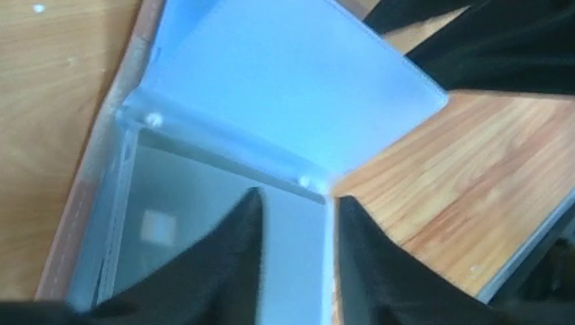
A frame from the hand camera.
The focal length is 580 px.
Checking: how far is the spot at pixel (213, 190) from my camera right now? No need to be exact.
18 centimeters
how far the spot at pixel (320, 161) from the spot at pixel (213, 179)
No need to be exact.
5 centimeters
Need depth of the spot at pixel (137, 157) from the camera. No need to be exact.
16 centimeters
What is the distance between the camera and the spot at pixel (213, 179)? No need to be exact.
18 centimeters
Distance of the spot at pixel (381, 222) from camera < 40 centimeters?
yes
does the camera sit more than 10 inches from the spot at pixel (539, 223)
yes
